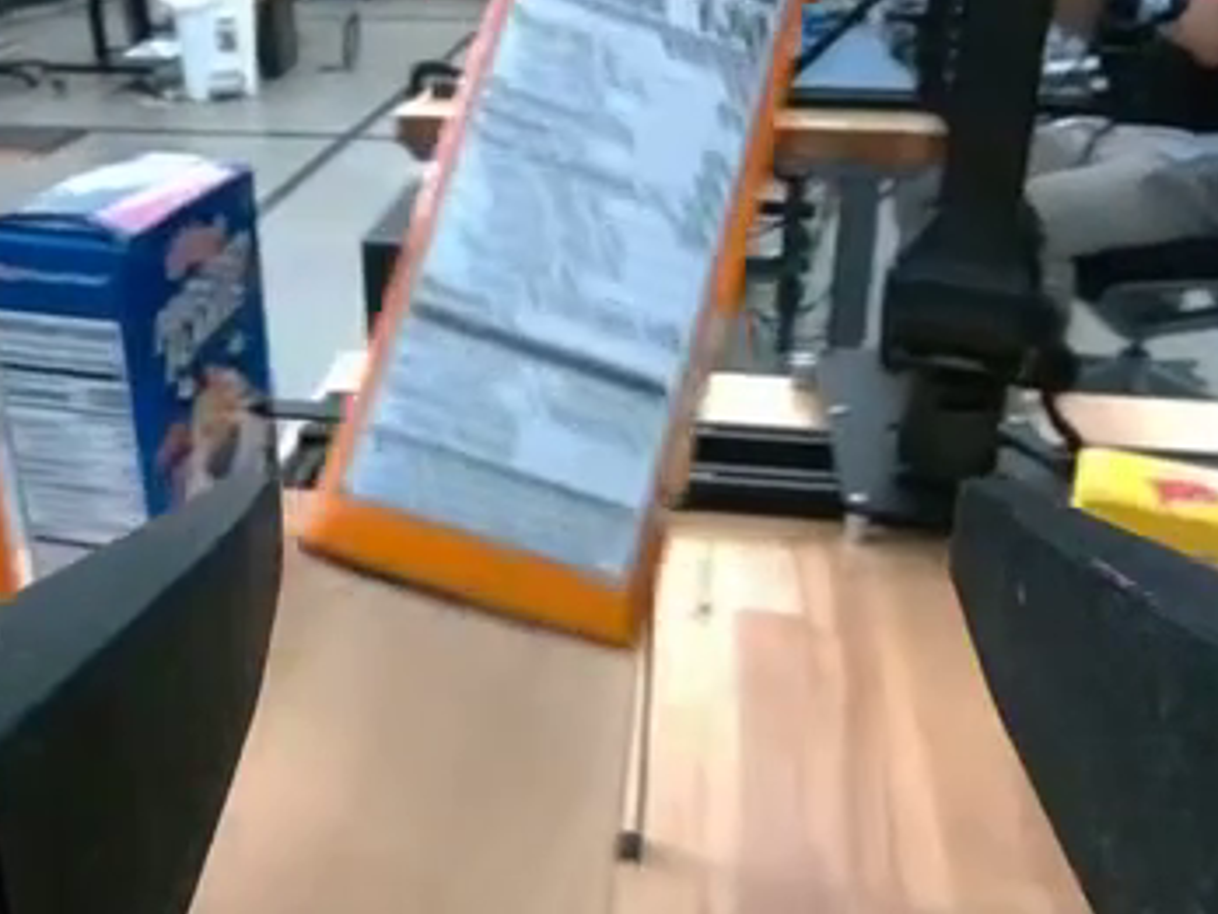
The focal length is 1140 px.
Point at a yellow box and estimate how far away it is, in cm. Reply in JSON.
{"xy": [1209, 513], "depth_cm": 42.3}
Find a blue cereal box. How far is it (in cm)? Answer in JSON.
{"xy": [120, 292], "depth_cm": 26.9}
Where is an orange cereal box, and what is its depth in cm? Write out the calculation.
Pixel: (516, 428)
Edges: (441, 140), (744, 237)
Span in pixels = √((744 - 441)² + (237 - 140)²) = 318 px
Physical span ≈ 4.0 cm
Depth = focal length × physical span / span in pixels = 1140 × 4.0 / 318 = 14.3 cm
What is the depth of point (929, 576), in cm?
59.2
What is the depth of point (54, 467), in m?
0.288
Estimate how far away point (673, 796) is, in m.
0.457
